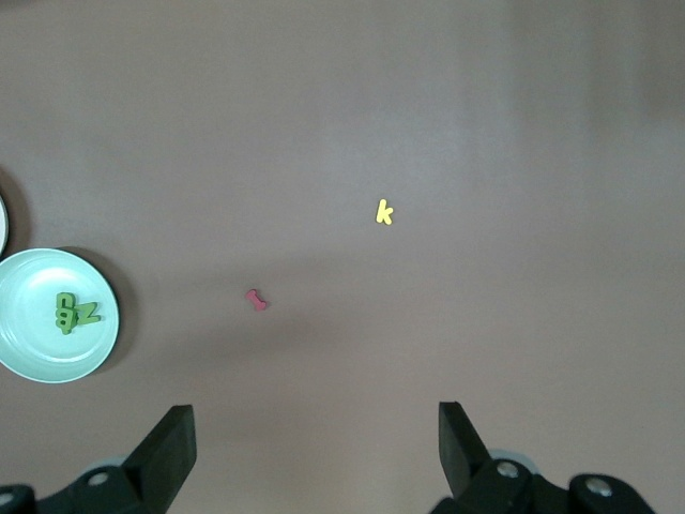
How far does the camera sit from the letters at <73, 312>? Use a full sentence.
Measured from the camera, the letters at <73, 312> are 0.603 meters away.
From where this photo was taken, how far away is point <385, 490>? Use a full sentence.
Judging by eye, point <385, 490> is 0.659 meters from the camera.
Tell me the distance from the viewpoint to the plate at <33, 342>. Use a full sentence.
The plate at <33, 342> is at a depth of 0.613 meters.
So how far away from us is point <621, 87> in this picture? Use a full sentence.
The camera sees point <621, 87> at a depth of 0.590 meters.
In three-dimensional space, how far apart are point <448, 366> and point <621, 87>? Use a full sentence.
Point <448, 366> and point <621, 87> sit about 0.479 meters from each other.
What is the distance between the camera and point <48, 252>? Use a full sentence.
The depth of point <48, 252> is 0.582 meters.
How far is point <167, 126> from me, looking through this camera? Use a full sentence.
The range from the camera to point <167, 126> is 0.588 meters.
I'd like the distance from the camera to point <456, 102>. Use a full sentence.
The scene depth at point <456, 102> is 0.590 meters.
